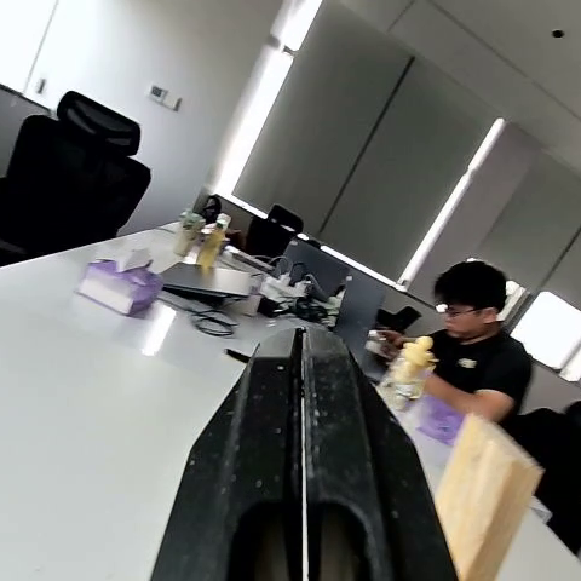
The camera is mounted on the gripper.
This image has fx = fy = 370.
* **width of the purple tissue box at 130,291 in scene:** 7.3cm.
